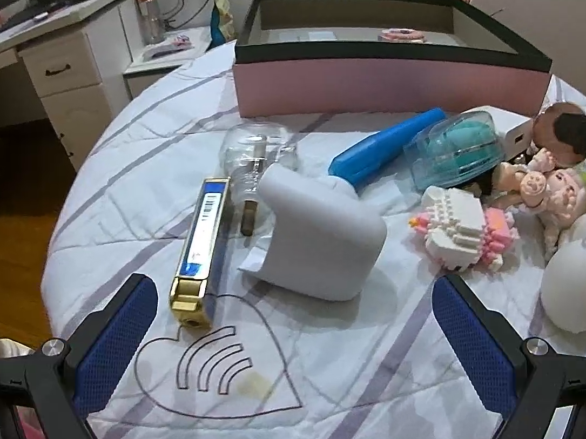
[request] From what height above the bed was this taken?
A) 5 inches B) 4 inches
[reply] A
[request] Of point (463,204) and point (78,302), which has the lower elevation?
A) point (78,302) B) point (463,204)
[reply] A
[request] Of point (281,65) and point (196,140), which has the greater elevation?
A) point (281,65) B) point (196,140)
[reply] A
